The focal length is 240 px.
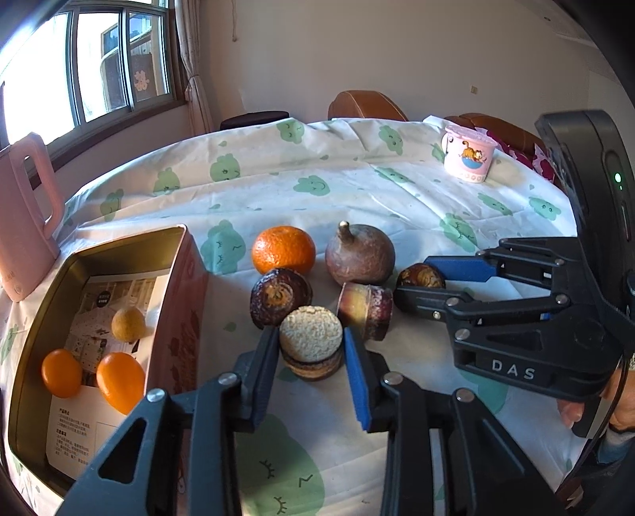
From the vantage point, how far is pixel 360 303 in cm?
13.0

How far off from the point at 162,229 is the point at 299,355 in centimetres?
13.9

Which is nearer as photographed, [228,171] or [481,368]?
[481,368]

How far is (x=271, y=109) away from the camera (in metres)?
1.984

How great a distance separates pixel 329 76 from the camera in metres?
1.747

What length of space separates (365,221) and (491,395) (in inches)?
7.39

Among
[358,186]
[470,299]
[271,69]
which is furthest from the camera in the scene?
[271,69]

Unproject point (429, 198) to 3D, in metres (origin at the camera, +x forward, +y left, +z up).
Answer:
(0.271, -0.150, 0.092)

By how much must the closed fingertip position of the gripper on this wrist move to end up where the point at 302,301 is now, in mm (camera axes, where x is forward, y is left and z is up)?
(15, 5, 17)

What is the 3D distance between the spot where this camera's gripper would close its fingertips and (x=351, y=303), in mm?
29

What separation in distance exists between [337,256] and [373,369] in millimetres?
86

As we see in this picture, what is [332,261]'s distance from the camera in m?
0.160

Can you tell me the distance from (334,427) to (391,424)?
2.35 inches

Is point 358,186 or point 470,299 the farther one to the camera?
point 358,186

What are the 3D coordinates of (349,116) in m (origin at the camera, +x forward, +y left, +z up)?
(1.259, -0.237, 0.950)

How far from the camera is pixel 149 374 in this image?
0.265 feet

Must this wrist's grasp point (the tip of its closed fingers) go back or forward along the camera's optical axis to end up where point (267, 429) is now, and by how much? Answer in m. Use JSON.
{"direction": "back", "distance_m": 0.024}

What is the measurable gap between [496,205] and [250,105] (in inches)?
95.52

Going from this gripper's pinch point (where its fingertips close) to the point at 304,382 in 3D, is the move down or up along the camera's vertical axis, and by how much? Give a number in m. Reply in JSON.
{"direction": "down", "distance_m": 0.028}

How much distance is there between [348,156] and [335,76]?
2.184 m

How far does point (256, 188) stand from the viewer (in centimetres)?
29.7

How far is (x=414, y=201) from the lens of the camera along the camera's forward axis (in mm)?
265

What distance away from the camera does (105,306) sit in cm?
16.0

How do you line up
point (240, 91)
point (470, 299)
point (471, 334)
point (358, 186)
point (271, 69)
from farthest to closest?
point (240, 91), point (271, 69), point (358, 186), point (470, 299), point (471, 334)

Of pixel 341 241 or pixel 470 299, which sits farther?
pixel 341 241

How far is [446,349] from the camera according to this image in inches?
5.35

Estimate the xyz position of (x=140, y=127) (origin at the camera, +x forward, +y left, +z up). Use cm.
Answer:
(111.3, 114.7, 97.0)
